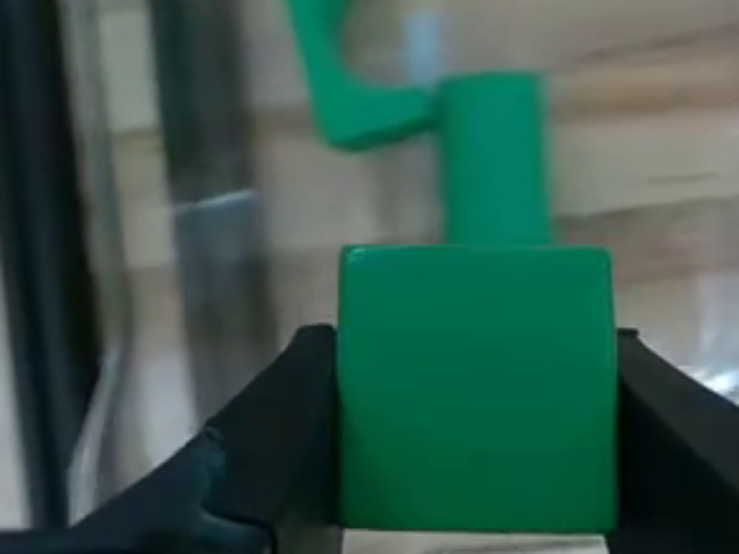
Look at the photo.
Quick check: the green block seen at 476,324 wider than 2 inches? (Y/N) Answer: N
Find the depth of the green block seen at 476,324. Answer: roughly 3.3 inches
